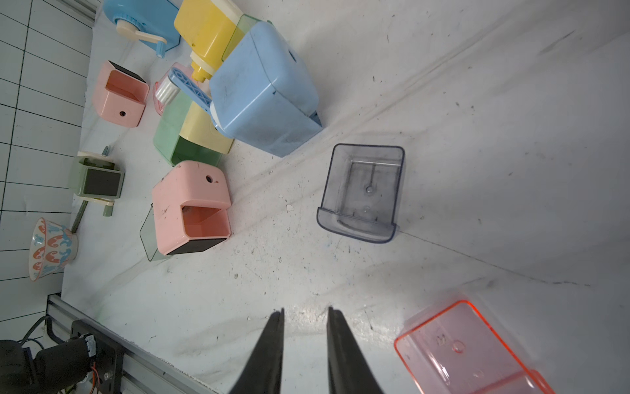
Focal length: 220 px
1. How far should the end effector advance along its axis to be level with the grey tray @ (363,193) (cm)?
Around 10.0 cm to go.
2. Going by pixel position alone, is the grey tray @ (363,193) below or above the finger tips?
The grey tray @ (363,193) appears above the finger tips in the picture.
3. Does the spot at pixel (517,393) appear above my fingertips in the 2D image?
No.
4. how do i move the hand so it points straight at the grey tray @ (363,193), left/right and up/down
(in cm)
Just 4.6 cm right and 1.0 cm up.
